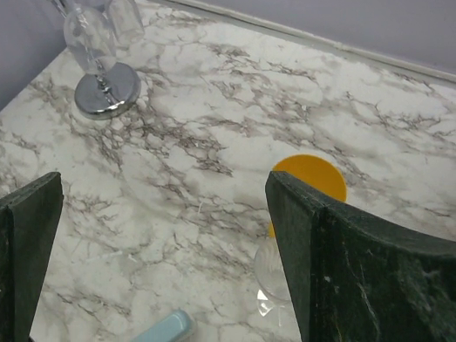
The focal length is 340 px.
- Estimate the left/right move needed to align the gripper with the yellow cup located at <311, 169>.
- Right 0.158 metres
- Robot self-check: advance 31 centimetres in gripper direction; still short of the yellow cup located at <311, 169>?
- No
